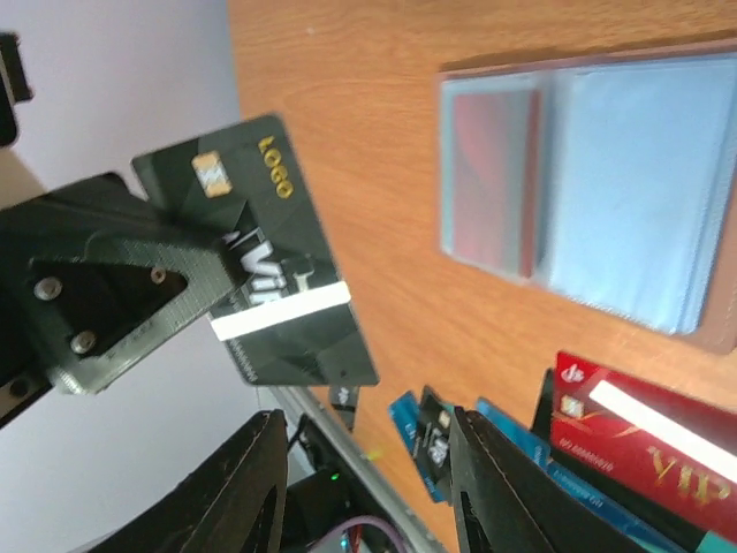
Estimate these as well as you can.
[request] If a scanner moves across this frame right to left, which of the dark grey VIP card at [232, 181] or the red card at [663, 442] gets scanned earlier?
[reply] the red card
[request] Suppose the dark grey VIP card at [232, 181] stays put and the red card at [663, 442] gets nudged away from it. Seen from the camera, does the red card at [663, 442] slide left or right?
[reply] right
